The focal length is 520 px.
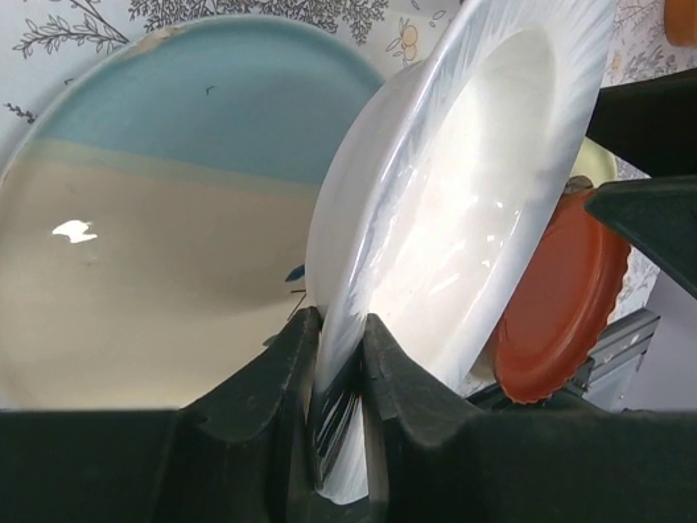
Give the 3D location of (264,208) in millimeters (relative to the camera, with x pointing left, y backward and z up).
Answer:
(38, -235, 24)

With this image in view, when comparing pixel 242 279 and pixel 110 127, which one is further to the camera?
pixel 242 279

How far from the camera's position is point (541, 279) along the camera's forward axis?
0.411 meters

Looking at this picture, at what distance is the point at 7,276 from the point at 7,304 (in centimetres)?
1.1

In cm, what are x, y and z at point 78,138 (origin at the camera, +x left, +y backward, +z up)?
(8.9, -16.8, 4.1)

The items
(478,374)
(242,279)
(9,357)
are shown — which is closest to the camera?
(9,357)

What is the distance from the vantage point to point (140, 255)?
0.673 ft

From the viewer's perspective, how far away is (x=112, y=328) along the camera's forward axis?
0.210 m

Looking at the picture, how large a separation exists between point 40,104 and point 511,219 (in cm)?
18.1

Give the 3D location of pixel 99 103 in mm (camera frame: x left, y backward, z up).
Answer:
(82, -168, 52)

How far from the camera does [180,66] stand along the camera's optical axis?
180 millimetres

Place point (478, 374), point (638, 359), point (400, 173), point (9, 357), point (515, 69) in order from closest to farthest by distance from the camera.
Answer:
point (400, 173)
point (515, 69)
point (9, 357)
point (478, 374)
point (638, 359)

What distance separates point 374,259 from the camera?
116 millimetres

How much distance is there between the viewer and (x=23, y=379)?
0.193m

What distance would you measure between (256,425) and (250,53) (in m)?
0.164

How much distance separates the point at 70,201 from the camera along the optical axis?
176mm

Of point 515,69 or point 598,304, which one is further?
point 598,304

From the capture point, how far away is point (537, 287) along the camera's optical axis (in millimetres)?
411

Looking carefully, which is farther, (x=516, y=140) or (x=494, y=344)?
(x=494, y=344)

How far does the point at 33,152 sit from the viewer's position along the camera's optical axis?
0.159 meters

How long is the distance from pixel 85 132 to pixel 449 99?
0.122m

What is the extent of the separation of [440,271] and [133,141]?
13.0cm

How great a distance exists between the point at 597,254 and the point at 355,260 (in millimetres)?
386
